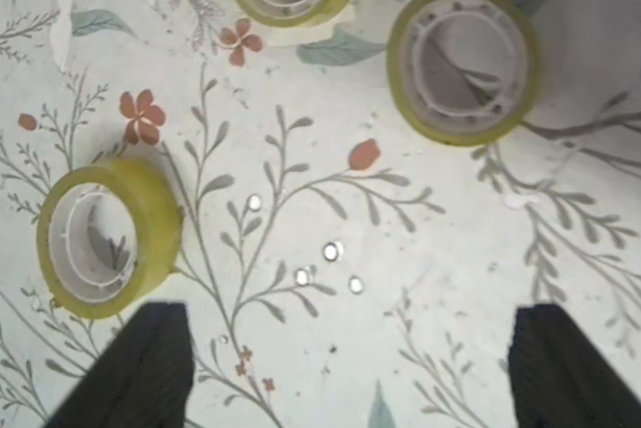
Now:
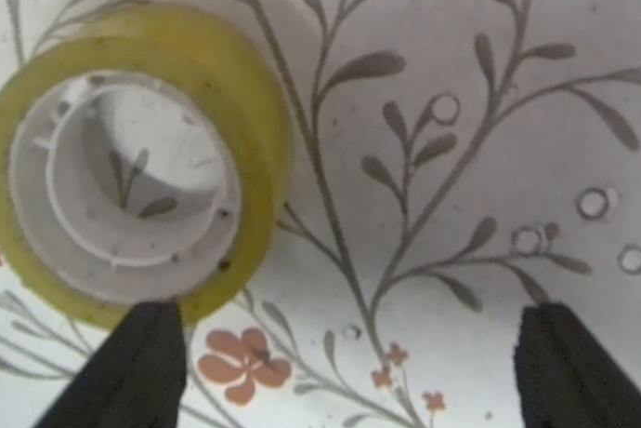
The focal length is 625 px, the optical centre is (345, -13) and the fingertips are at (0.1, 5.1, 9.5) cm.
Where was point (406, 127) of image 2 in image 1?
[238, 214]
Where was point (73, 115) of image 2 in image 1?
[76, 214]
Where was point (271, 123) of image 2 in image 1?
[161, 212]
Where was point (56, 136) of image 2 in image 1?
[68, 225]
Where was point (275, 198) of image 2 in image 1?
[164, 253]
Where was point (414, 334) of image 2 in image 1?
[254, 340]
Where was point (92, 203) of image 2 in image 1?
[93, 264]
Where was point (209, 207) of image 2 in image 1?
[130, 259]
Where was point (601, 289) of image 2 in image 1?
[343, 305]
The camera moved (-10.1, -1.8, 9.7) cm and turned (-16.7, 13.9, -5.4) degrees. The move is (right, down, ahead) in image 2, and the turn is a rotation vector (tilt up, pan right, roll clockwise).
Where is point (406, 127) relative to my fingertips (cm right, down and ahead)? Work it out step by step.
Same point in image 1: (238, 214)
Lens distortion: small
With the camera's turn undone = (238, 214) rotated by (16.7, -13.9, 5.4) degrees = (69, 13)
Disparity in x = 69 − 406 = -337 px
Pixels from centre = 69 − 345 = -276 px
Depth = (focal length × move right − pixels from centre × move ahead) ÷ disparity = (625 × (-10.1) − (-276) × 9.7) ÷ (-337) = (-6312.5 − (-2677.2)) ÷ (-337) = -3635.3 ÷ (-337) = 10.8 cm
Right of the camera = (x − centre x) × depth ÷ focal length = (406 − 345) × 10.8 ÷ 625 = 1.1 cm
Down from the camera = (y − centre y) × depth ÷ focal length = (127 − (-13)) × 10.8 ÷ 625 = 2.4 cm
Offset = (right, down, depth) − fingertips = (1.1, 2.4, 10.8) − (0.1, 5.1, 9.5) = (1.0, -2.7, 1.3) cm
Would closing now pinch that exact spot? no
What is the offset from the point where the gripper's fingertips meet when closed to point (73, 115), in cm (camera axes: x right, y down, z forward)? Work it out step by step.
Same point in image 1: (76, 214)
Lens distortion: small
With the camera's turn undone = (76, 214) rotated by (16.7, -13.9, 5.4) degrees = (-120, 5)
Disparity in x = -120 − 73 = -193 px
Pixels from centre = -120 − 345 = -465 px
Depth = (focal length × move right − pixels from centre × move ahead) ÷ disparity = (625 × (-10.1) − (-465) × 9.7) ÷ (-193) = (-6312.5 − (-4510.5)) ÷ (-193) = -1802 ÷ (-193) = 9.3 cm
Right of the camera = (x − centre x) × depth ÷ focal length = (73 − 345) × 9.3 ÷ 625 = -4.0 cm
Down from the camera = (y − centre y) × depth ÷ focal length = (115 − (-13)) × 9.3 ÷ 625 = 1.9 cm
Offset = (right, down, depth) − fingertips = (-4.0, 1.9, 9.3) − (0.1, 5.1, 9.5) = (-4.1, -3.2, -0.2) cm
Would closing now pinch that exact spot? no
